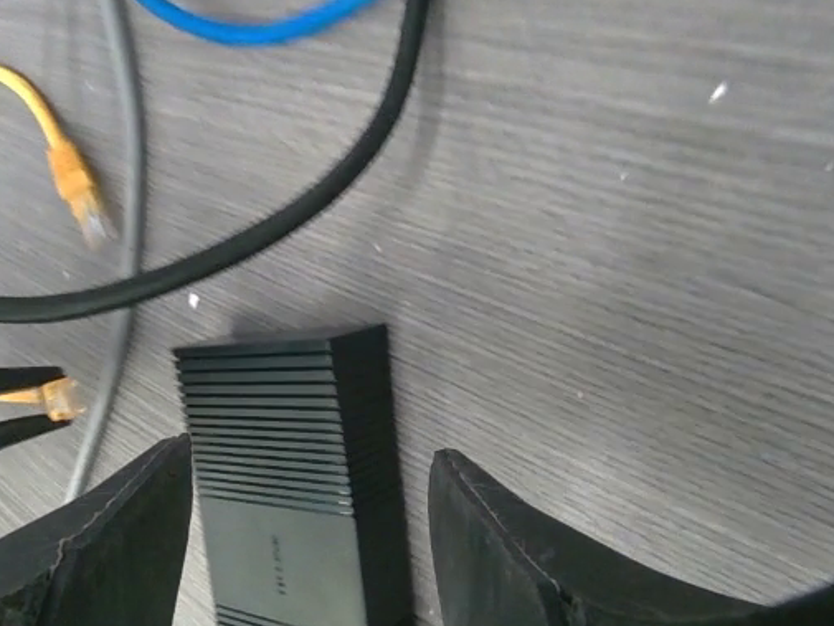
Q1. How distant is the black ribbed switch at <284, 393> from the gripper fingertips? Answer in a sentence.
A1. Right now, the black ribbed switch at <284, 393> is 2 inches from the gripper tips.

